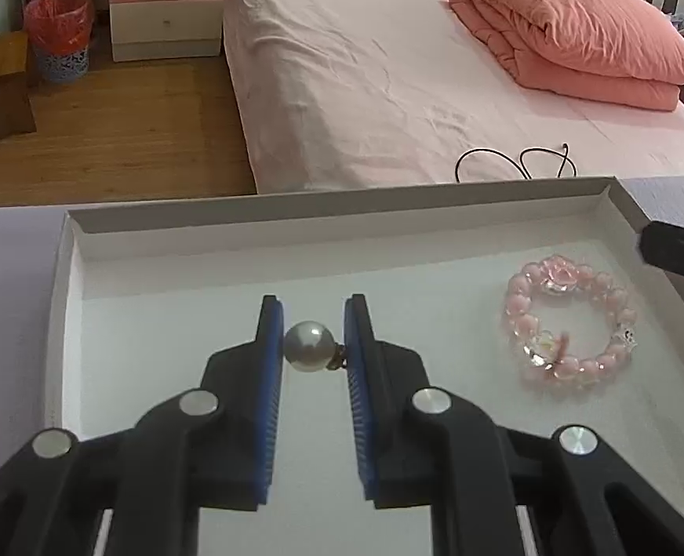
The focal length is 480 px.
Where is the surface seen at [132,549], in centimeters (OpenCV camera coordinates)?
(-2.4, 3.4, 4.7)

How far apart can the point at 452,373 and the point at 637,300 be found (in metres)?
0.146

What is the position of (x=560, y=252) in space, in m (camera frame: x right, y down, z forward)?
(0.134, -0.011, 0.274)

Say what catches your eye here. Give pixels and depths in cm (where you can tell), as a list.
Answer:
- pink bed (434, 89): 97.3 cm
- shallow white tray (65, 309): 16.9 cm
- pink bead bracelet (571, 317)
- round pearl bead (307, 344): 12.2 cm

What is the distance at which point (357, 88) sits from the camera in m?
0.916

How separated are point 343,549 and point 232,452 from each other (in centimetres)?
11.8

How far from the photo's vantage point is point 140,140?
1.332 metres

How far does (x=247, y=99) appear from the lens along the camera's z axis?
1221 millimetres

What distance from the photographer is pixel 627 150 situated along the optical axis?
100.4 cm

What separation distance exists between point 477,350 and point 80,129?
4.867ft

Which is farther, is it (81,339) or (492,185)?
(492,185)

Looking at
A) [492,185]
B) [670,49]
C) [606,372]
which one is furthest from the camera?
[670,49]

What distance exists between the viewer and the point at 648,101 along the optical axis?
114.5cm

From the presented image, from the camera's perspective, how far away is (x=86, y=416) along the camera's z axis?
0.166 meters

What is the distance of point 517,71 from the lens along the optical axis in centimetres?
109.4

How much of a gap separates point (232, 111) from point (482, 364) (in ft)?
4.779

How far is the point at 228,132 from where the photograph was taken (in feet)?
4.645

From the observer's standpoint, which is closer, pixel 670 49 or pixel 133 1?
pixel 670 49
